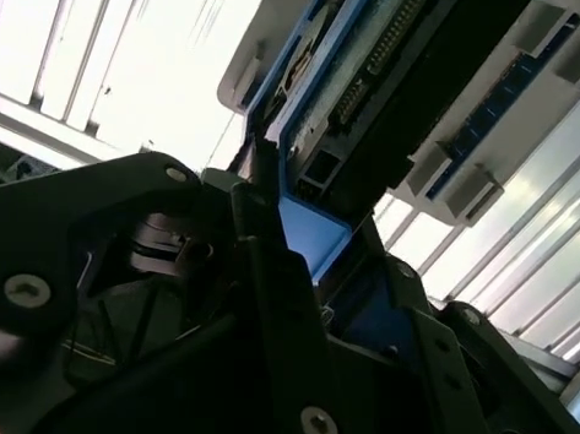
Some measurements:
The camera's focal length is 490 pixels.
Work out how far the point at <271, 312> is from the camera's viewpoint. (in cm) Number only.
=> 7.9
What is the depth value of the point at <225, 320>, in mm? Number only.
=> 84
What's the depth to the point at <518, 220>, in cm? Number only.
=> 38.3
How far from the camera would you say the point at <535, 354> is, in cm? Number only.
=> 45.8
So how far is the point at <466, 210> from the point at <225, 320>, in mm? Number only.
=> 292
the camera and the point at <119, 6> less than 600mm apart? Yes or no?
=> yes
